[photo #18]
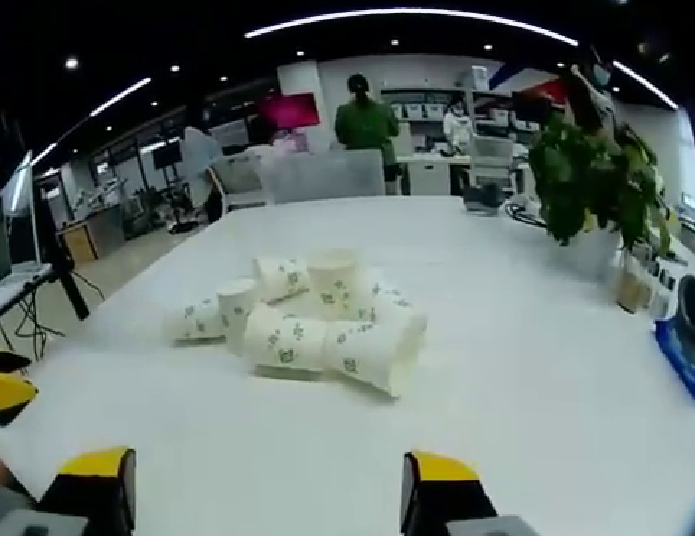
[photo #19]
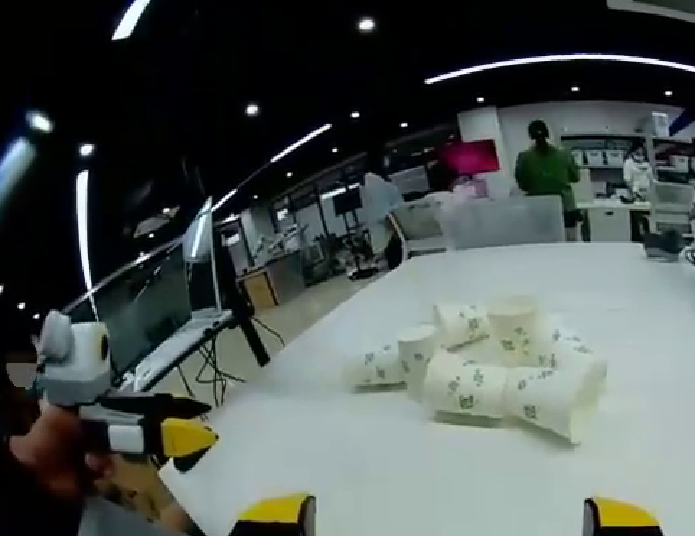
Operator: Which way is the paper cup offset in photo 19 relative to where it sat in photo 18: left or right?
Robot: right
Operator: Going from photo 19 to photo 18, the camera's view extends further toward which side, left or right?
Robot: right
